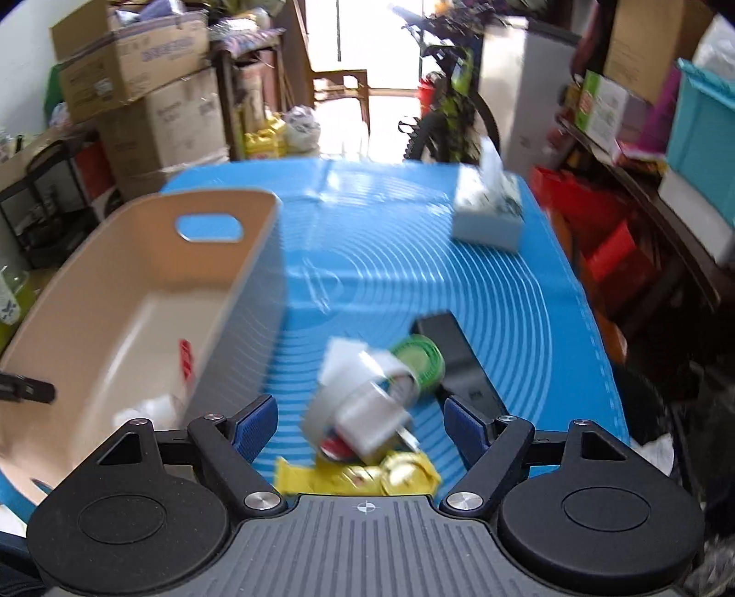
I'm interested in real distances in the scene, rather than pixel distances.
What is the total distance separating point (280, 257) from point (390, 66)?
3.127m

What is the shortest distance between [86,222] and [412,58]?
2865mm

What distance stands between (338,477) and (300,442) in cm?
5.0

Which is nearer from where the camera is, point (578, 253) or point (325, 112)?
point (578, 253)

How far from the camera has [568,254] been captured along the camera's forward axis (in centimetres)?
62.4

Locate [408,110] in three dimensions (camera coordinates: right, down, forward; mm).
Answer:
(319, -1654, 2288)

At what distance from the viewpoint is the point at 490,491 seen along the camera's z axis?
0.199 feet

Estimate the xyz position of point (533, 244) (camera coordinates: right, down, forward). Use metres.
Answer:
(0.224, -0.106, 0.416)

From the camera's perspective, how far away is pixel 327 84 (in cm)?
187.8

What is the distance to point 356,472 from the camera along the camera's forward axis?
0.724 ft

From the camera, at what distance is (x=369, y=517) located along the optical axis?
0.054 m

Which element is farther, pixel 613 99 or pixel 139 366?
pixel 613 99

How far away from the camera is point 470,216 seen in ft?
1.266

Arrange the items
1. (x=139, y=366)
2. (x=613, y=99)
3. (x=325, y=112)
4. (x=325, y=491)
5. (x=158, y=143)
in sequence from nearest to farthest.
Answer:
(x=325, y=491)
(x=139, y=366)
(x=613, y=99)
(x=158, y=143)
(x=325, y=112)

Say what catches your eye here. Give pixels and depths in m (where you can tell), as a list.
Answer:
- yellow packet [367, 475]: 0.219 m
- bicycle [452, 106]: 0.857 m
- green-lidded round container [420, 363]
- tissue box [489, 216]: 0.377 m

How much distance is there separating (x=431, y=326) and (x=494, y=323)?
0.235ft

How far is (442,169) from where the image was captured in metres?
0.554

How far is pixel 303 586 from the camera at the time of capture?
0.038m
